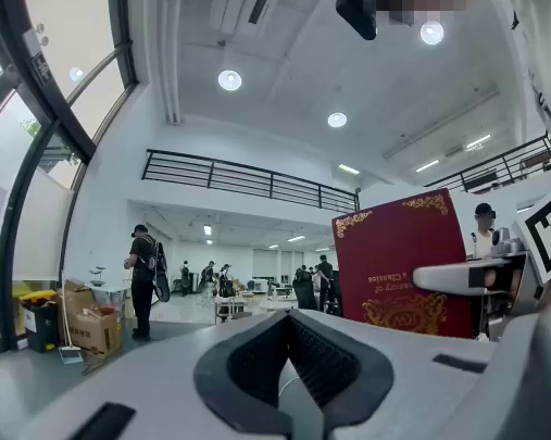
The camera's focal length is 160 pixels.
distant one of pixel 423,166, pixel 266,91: pixel 423,166
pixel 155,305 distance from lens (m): 4.37
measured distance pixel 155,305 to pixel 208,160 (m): 4.89
